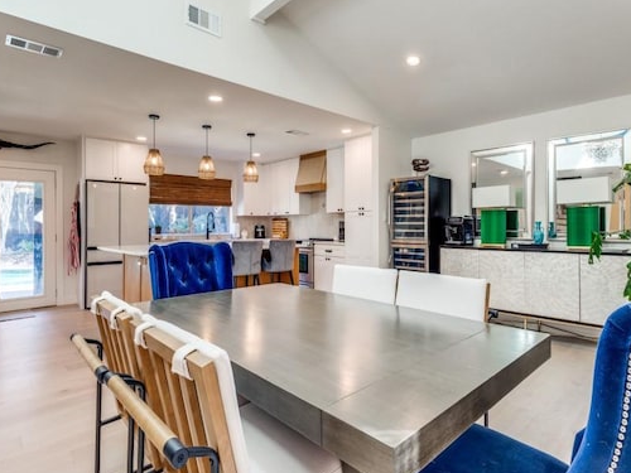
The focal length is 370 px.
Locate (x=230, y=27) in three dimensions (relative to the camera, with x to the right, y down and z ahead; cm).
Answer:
(-76, -186, 322)

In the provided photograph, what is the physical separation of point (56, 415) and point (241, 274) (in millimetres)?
2413

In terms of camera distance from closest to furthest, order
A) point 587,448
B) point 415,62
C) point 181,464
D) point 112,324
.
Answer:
point 587,448, point 181,464, point 112,324, point 415,62

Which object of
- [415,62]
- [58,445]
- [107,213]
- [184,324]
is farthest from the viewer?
[107,213]

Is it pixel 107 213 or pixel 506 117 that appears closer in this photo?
pixel 506 117

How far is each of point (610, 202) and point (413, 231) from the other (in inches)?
78.6

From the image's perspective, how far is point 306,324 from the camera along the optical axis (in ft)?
5.35

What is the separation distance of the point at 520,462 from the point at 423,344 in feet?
1.34

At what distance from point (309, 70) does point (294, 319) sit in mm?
3015

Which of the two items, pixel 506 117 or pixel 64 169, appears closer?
pixel 506 117

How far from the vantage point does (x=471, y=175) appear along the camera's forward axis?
15.8 feet

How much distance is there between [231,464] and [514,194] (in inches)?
177

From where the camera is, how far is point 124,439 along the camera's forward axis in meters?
2.13

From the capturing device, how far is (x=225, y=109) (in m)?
3.97

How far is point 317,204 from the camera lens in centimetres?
689

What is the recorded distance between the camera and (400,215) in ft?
16.1

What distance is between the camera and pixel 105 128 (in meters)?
4.70

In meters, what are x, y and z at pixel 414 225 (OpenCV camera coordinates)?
(1.25, -0.15, 4.76)

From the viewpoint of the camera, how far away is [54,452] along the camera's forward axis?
6.61 ft

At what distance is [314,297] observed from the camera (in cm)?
222

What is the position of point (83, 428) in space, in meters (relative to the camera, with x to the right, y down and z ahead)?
(-1.36, 1.12, 2.24)

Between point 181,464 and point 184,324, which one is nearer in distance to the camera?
point 181,464

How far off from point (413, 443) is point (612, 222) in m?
4.13
